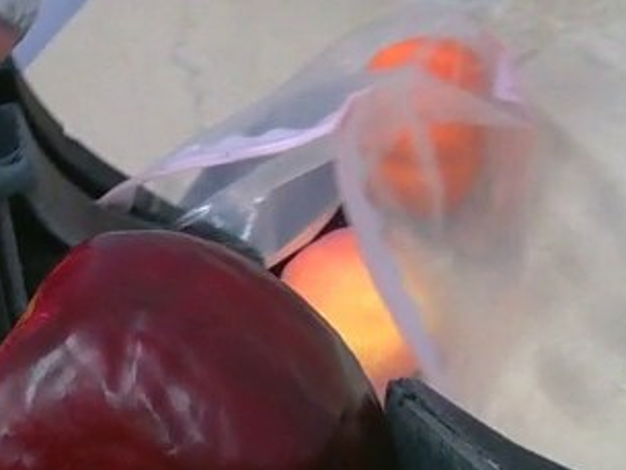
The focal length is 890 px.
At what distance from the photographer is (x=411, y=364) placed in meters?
0.392

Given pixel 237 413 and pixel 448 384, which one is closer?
pixel 237 413

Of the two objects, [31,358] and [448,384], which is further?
[448,384]

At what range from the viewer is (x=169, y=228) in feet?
0.814

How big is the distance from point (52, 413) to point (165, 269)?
0.025 meters

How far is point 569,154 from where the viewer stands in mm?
448

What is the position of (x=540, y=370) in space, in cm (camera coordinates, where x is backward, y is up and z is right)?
(-41.7, -6.0, 9.9)

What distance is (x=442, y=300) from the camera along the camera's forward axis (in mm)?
447

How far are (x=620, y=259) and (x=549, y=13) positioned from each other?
0.139 m

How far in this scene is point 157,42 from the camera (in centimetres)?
59.5

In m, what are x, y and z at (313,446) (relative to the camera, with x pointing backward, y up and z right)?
(-0.113, -0.027, 0.000)

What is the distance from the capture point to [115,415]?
0.106 meters

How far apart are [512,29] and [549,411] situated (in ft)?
0.655

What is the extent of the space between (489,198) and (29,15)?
13.37 inches

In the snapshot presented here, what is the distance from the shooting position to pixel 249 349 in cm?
11.6

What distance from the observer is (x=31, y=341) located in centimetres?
11.3

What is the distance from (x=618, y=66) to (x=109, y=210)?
12.37 inches

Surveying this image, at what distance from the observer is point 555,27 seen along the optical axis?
47.7 cm

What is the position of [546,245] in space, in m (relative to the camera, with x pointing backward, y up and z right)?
(-0.437, -0.005, 0.107)
